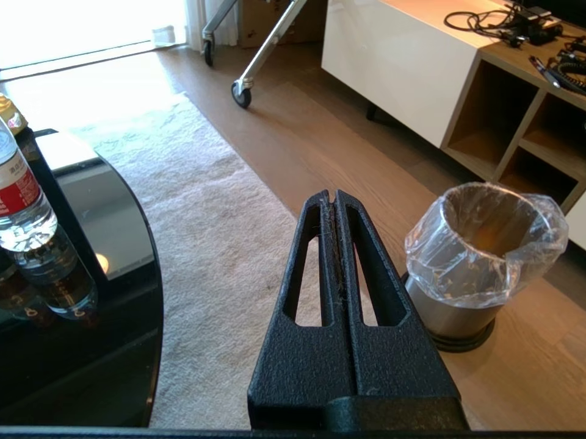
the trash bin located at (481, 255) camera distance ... 64.9 cm
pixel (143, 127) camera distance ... 138.6 cm
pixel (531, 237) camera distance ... 73.7 cm
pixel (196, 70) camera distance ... 170.9 cm
